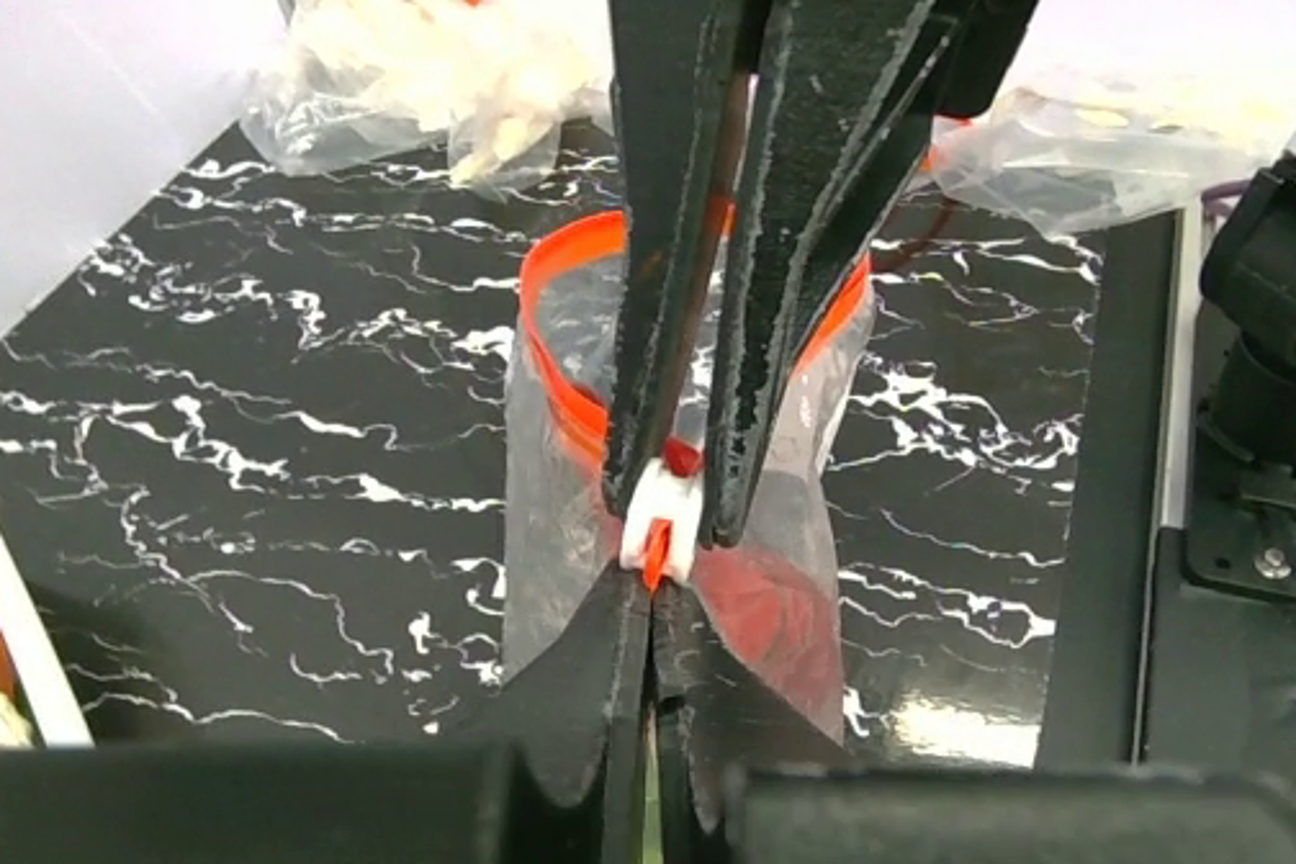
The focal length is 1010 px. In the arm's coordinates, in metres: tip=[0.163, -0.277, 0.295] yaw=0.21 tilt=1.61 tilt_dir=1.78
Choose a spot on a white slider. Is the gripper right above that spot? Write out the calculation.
White slider: pixel (664, 515)
Spot straight below the gripper: (654, 597)
Offset right in the picture ~ 0.004 m
Offset up in the picture ~ -0.002 m
Picture right, in the arm's axes = (cos(yaw), sin(yaw)) = (cos(0.21), sin(0.21)) = (0.978, 0.208)
Picture up, in the arm's axes = (-sin(yaw), cos(yaw)) = (-0.208, 0.978)
Move = offset right * picture right + offset up * picture up = 0.004 * (0.978, 0.208) + (-0.002) * (-0.208, 0.978) = (0.004, -0.001) m
Target = tip + move = (0.163, -0.277) + (0.004, -0.001) = (0.167, -0.278) m
Distance to move = sqrt(0.004**2 + (-0.001)**2) = 0.004 m
Lined up (within 0.02 m)? 0.004 < 0.02, so yes
